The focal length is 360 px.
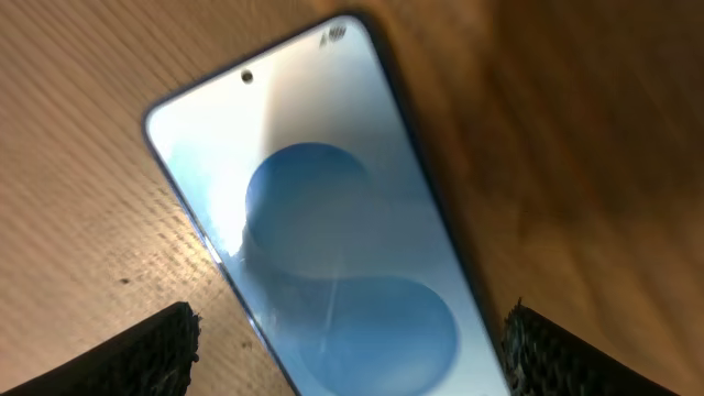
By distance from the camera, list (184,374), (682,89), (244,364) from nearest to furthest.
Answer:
(184,374), (682,89), (244,364)

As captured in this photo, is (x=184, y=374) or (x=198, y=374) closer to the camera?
(x=184, y=374)

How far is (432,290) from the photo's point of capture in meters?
0.12

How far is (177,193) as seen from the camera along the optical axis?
12.0 cm

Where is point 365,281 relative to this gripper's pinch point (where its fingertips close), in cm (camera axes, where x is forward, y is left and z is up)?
(2.8, -0.5, 0.5)

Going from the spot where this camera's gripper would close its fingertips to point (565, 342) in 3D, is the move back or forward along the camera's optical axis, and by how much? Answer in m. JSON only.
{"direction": "back", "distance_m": 0.024}

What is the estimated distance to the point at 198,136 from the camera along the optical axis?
11.3 cm

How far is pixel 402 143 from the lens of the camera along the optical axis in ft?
0.37

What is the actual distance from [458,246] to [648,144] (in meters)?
0.07

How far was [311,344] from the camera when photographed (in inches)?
5.12

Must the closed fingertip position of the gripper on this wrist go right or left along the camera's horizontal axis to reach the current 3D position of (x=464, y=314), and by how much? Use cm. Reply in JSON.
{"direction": "right", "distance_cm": 4.0}

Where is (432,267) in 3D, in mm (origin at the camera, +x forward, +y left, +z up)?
(122, -27, -24)

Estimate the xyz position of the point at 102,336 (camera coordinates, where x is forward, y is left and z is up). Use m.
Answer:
(0.135, 0.097, -0.053)

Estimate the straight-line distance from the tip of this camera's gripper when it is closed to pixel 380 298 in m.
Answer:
0.03

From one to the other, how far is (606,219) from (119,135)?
0.17 metres

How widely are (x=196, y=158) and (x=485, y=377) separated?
0.13 m

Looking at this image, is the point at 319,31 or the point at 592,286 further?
the point at 592,286

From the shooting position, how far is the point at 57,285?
130 millimetres

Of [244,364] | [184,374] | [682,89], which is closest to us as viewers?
[184,374]

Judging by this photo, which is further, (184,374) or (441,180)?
(441,180)

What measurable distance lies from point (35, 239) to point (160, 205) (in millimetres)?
48

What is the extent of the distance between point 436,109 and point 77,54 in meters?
0.11

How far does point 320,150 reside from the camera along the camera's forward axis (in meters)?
0.11

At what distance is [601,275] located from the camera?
0.13 m

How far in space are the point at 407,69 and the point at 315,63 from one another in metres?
0.03

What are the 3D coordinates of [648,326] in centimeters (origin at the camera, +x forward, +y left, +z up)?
(13.2, -10.9, -4.8)

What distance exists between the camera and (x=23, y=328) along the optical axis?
13.4 cm
